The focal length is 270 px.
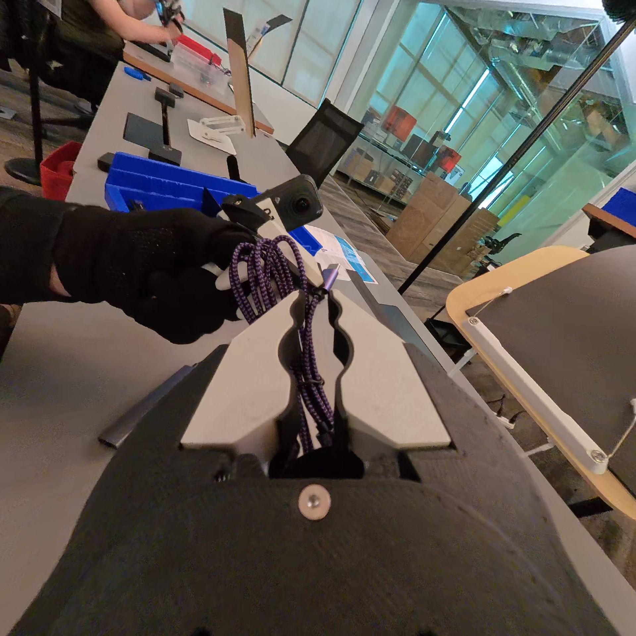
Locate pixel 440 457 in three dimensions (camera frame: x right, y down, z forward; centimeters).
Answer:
(2.8, 3.2, 6.1)

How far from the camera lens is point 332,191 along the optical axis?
423.0 cm

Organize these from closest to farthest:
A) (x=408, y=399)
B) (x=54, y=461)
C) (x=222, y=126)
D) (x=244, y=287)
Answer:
(x=408, y=399), (x=244, y=287), (x=54, y=461), (x=222, y=126)

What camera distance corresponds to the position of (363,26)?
13.222 feet

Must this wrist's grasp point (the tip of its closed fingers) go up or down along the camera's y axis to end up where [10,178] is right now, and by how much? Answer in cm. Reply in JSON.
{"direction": "up", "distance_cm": 69.0}

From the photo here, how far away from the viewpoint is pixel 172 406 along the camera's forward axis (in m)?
0.073

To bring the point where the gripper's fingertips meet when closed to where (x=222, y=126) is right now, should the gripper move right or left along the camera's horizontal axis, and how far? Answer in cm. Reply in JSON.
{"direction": "left", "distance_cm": 39.7}

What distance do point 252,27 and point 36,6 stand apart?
372.9cm

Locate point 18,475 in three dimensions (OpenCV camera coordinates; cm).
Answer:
(-22.6, 11.9, 20.2)

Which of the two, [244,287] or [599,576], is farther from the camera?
[599,576]

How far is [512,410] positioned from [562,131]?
428.0 centimetres

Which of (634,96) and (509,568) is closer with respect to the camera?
(509,568)

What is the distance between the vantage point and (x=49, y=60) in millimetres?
1405

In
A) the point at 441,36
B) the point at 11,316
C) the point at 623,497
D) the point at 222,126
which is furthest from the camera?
the point at 441,36

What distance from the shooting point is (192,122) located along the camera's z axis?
1.071 meters

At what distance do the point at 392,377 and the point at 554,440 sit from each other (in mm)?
364

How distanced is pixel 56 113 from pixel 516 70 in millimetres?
5964

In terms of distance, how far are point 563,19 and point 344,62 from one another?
108.92 inches

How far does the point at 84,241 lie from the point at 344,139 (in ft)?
5.352

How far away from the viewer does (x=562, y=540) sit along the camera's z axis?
0.417 meters

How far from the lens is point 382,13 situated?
151.04 inches

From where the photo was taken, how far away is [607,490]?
0.275 m

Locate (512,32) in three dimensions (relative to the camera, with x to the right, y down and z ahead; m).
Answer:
(2.527, -3.695, 3.459)

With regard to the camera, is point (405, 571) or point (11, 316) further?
point (11, 316)

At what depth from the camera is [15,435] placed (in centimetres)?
21.5

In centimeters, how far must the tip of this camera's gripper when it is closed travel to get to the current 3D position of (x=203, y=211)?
47.2

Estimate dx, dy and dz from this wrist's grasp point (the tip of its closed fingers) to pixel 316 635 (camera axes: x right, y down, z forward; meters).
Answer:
(0.000, 0.058, -0.116)
